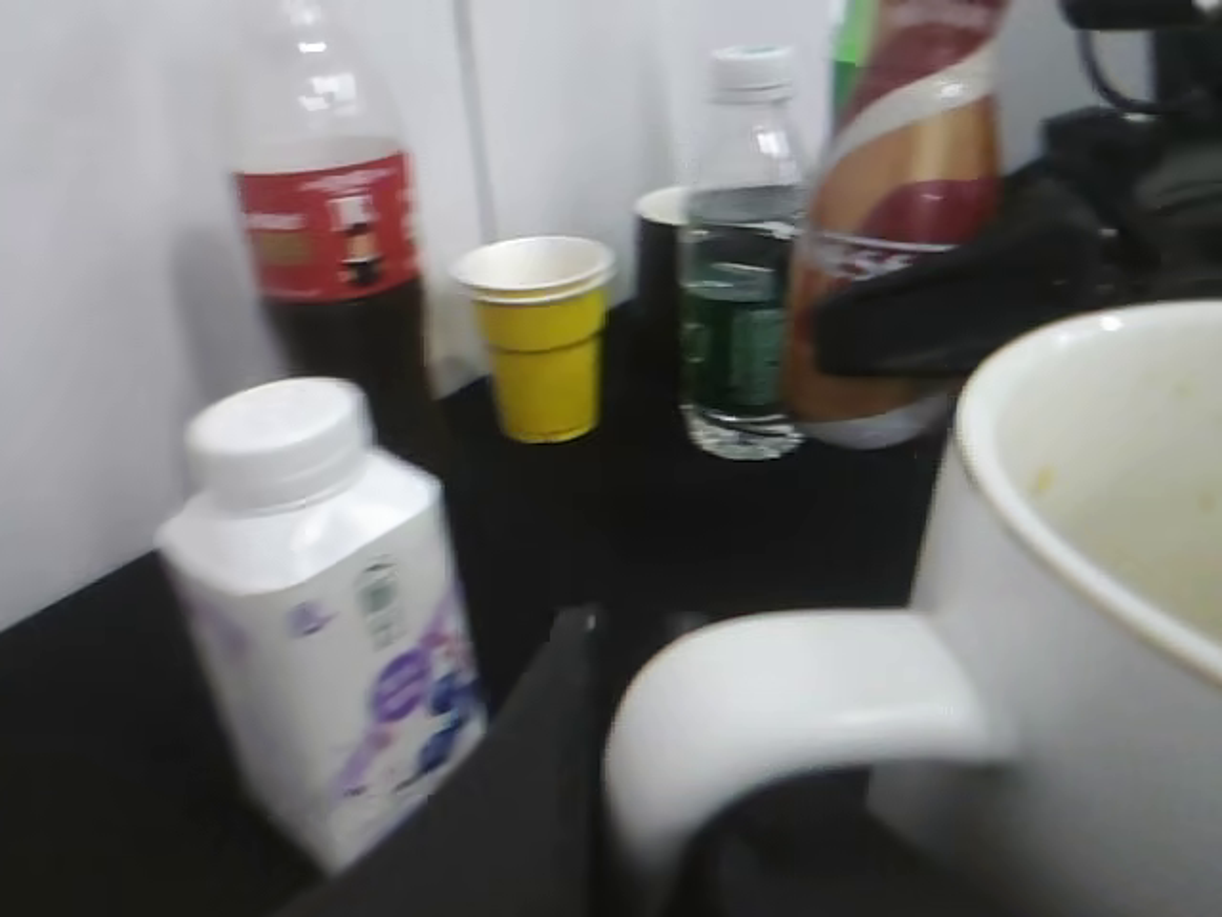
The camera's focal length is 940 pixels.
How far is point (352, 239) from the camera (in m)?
0.324
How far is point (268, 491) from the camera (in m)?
0.225
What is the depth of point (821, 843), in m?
0.069
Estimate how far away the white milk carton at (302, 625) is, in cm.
24.2
